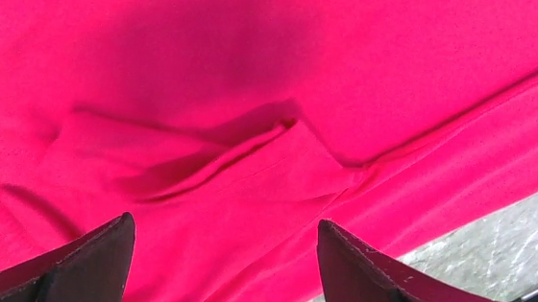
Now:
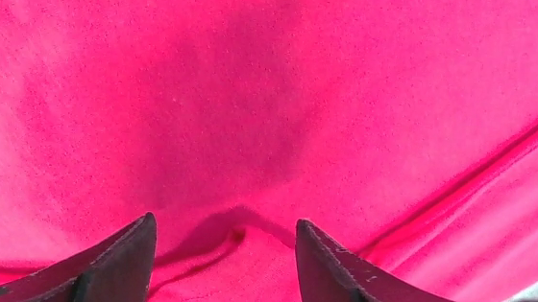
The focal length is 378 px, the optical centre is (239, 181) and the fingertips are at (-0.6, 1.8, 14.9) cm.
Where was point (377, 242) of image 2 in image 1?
[378, 157]
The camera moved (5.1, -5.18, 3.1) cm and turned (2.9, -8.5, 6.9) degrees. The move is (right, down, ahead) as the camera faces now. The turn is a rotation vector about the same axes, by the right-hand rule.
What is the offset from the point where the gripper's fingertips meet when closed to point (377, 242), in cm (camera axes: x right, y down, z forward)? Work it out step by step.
Same point in image 1: (378, 157)
Lens distortion: small
Without the rotation = (378, 157) rotated by (-2.9, 8.5, -6.9) degrees = (442, 154)
Parallax in y = 154 − 242 = -88 px
Pixels from centre = 154 − 181 = -27 px
Depth = (focal length × move down − pixels from centre × move ahead) ÷ parallax = (378 × (-5.18) − (-27) × 3.1) ÷ (-88) = (-1958.04 − (-83.7)) ÷ (-88) = -1874.34 ÷ (-88) = 21.3 cm
Right of the camera = (x − centre x) × depth ÷ focal length = (377 − 239) × 21.3 ÷ 378 = 7.8 cm
Down from the camera = (y − centre y) × depth ÷ focal length = (242 − 181) × 21.3 ÷ 378 = 3.4 cm
Offset = (right, down, depth) − fingertips = (7.8, 3.4, 21.3) − (-0.6, 1.8, 14.9) = (8.4, 1.6, 6.4) cm
Would the fingertips close on that exact spot? no
